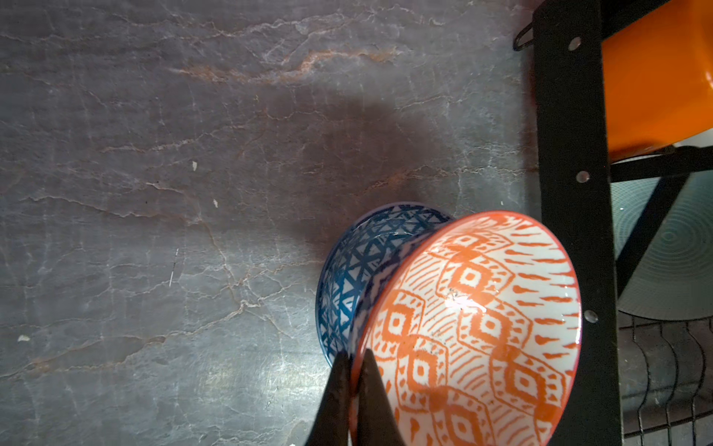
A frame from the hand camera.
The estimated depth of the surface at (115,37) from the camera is 6.9 inches.
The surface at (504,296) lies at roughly 5.4 inches from the camera.
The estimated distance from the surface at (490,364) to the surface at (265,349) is 6.0 inches.
